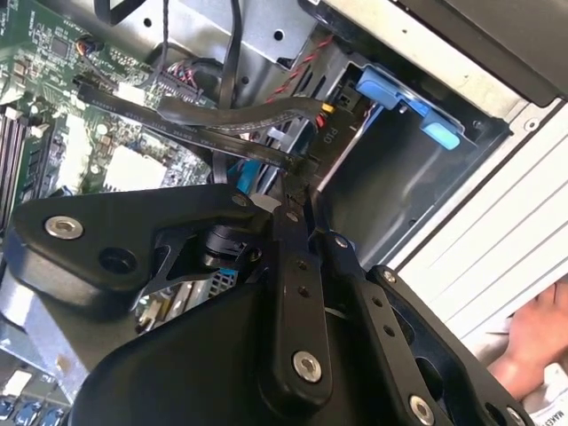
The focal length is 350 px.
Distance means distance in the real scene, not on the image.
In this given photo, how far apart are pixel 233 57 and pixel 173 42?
107mm

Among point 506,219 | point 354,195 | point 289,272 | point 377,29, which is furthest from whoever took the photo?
point 506,219

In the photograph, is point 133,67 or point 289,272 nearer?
point 289,272

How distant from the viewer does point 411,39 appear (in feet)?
0.381

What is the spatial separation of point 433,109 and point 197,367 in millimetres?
132

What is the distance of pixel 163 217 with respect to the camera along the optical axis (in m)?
0.090

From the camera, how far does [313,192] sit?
14.6 centimetres

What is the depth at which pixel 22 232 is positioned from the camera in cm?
6.7

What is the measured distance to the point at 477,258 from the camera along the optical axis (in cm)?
37.8

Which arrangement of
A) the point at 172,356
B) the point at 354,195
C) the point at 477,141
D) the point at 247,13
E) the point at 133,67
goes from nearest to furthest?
the point at 172,356 → the point at 477,141 → the point at 247,13 → the point at 354,195 → the point at 133,67

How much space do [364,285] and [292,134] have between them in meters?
0.110

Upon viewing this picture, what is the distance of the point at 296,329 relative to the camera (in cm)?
7.3

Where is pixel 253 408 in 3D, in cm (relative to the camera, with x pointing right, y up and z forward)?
(-0.5, -3.5, 6.2)

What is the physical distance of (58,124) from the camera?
289 millimetres

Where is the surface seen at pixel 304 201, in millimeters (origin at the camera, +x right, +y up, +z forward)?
(8, 4, 138)

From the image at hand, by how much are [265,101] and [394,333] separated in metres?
0.239

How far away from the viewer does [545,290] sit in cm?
42.3

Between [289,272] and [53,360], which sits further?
[289,272]

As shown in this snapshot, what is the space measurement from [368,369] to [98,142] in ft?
0.974

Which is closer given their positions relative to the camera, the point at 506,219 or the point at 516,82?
the point at 516,82

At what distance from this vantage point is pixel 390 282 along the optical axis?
11.2 cm

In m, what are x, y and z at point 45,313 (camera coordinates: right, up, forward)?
(-0.045, -0.019, 0.066)
